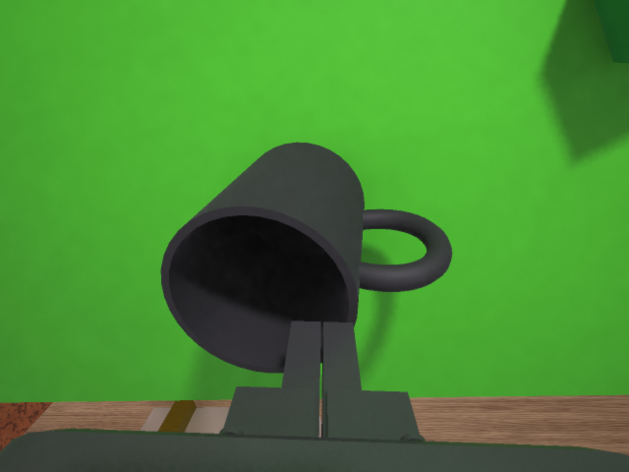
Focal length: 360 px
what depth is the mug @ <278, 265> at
About 203 millimetres from the camera.
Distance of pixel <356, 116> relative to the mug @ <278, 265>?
Best guess: 90 millimetres.
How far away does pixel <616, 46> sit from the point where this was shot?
The camera is 146 millimetres from pixel <616, 46>.
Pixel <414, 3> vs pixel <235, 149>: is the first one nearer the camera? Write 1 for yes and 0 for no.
1
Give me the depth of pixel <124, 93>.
191 millimetres from the camera.
